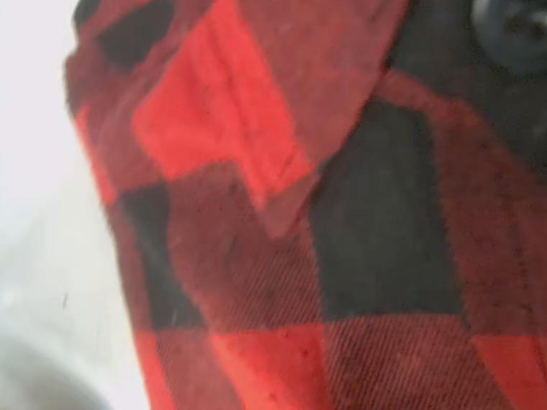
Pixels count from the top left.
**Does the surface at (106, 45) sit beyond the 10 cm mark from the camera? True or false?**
True

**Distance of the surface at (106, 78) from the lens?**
16.1 cm

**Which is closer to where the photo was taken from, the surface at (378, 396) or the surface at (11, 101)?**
The surface at (378, 396)

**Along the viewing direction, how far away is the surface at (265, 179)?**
10.5 cm

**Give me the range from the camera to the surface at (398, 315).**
9.1 cm

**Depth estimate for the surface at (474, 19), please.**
7.0 cm

